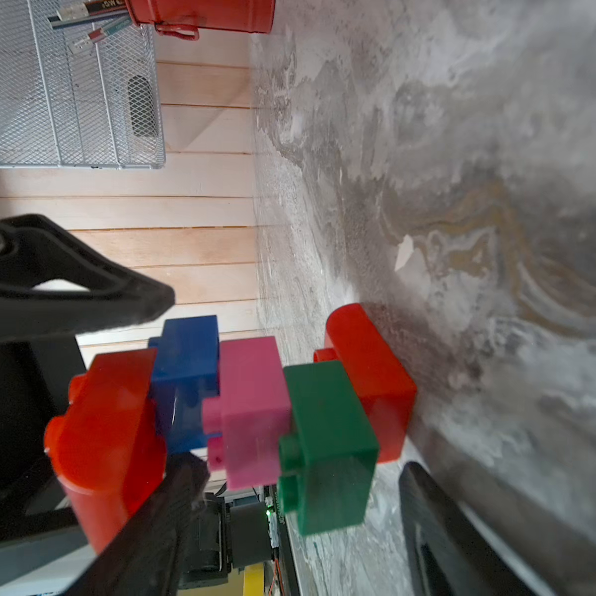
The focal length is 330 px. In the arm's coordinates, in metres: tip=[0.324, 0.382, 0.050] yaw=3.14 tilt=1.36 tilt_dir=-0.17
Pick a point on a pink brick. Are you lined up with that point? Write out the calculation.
Pink brick: at (250, 410)
Spot straight below the gripper: (418, 463)
Offset right in the picture ≈ -0.001 m
Offset up in the picture ≈ 0.024 m
Picture right, in the arm's axes = (cos(yaw), sin(yaw)) = (cos(3.14), sin(3.14)) = (-1.000, 0.002)
Picture up, in the arm's axes = (-sin(yaw), cos(yaw)) = (-0.002, -1.000)
Move = offset right × picture right + offset up × picture up = -0.001 × (-1.000, 0.002) + 0.024 × (-0.002, -1.000) = (0.001, -0.024) m
New position = tip + move = (0.324, 0.382) + (0.001, -0.024) = (0.325, 0.358) m
Length of the move = √(0.001² + (-0.024)²) = 0.024 m
Lined up (within 0.02 m)? 0.024 ≥ 0.02, so no
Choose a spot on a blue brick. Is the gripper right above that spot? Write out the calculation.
Blue brick: at (184, 381)
Spot straight below the gripper: (418, 463)
Offset right in the picture ≈ -0.015 m
Offset up in the picture ≈ 0.026 m
Picture right, in the arm's axes = (cos(yaw), sin(yaw)) = (cos(3.14), sin(3.14)) = (-1.000, 0.002)
Picture up, in the arm's axes = (-sin(yaw), cos(yaw)) = (-0.002, -1.000)
Move = offset right × picture right + offset up × picture up = -0.015 × (-1.000, 0.002) + 0.026 × (-0.002, -1.000) = (0.015, -0.026) m
New position = tip + move = (0.324, 0.382) + (0.015, -0.026) = (0.339, 0.356) m
Length of the move = √(0.015² + (-0.026)²) = 0.030 m
Lined up (within 0.02 m)? 0.030 ≥ 0.02, so no
